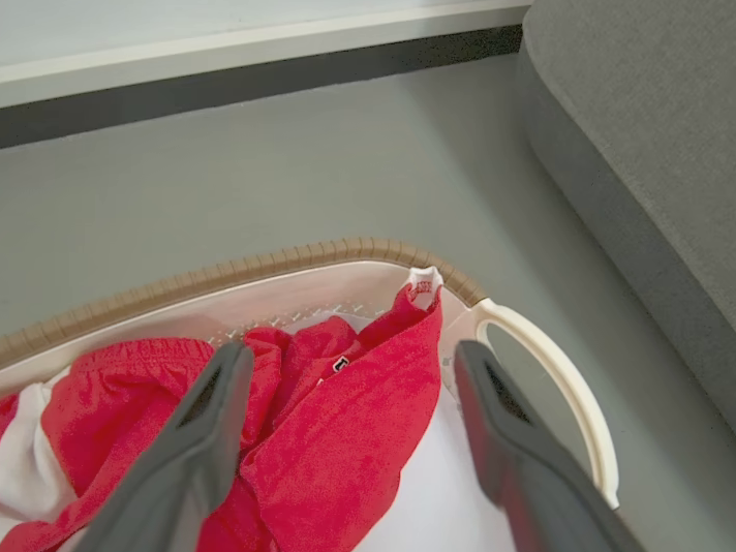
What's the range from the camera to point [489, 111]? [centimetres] ~58.5cm
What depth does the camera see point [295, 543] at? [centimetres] ~19.8cm
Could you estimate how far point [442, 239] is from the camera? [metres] ~0.480m
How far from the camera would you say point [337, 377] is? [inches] ~9.0in
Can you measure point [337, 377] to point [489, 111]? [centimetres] ~45.0cm
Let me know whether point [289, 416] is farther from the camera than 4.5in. yes
